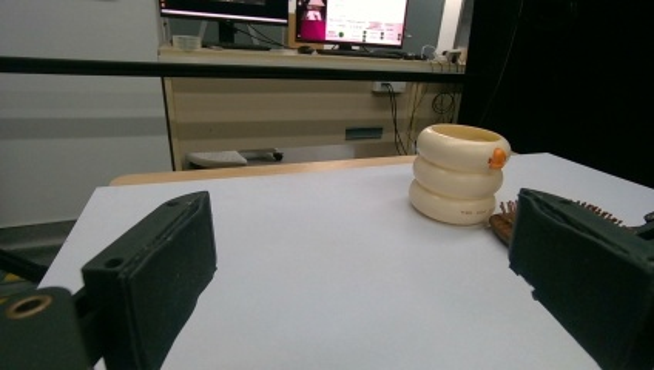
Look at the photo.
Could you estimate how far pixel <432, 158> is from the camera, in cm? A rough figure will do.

Approximately 37 cm.

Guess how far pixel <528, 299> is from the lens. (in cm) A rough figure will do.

Maybe 28 cm.

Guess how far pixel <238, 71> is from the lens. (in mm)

Estimated at 1094 mm.

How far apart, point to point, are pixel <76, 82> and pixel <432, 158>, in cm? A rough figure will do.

Approximately 133 cm.

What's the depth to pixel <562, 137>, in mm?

Roughly 1420 mm from the viewpoint.

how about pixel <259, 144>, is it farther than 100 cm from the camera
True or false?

true

